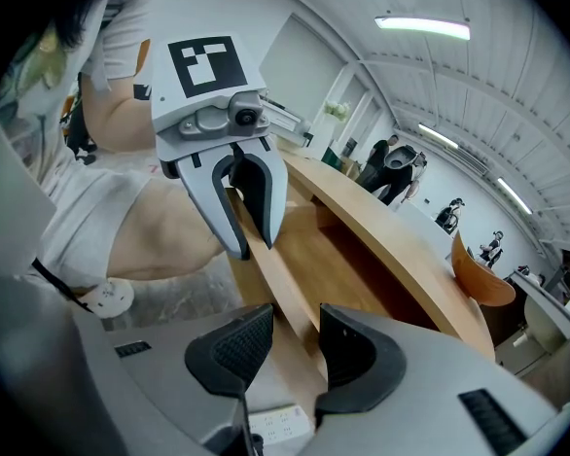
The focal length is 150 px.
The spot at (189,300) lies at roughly 0.41 meters from the camera.
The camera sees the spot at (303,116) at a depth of 2.56 meters.
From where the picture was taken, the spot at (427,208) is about 3.28 meters away.
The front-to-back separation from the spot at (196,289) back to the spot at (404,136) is 3.01 meters.
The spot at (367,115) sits 3.05 meters from the camera.
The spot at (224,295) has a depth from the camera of 0.48 meters.
